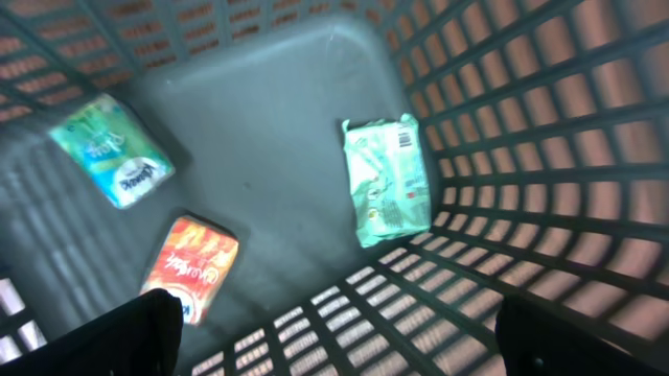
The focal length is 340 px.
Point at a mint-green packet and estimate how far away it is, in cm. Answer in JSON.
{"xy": [100, 136], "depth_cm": 24.8}
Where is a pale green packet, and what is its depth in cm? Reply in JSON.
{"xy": [382, 144], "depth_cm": 31.7}
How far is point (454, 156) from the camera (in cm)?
31.6
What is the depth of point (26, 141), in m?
0.26
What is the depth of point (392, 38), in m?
0.32
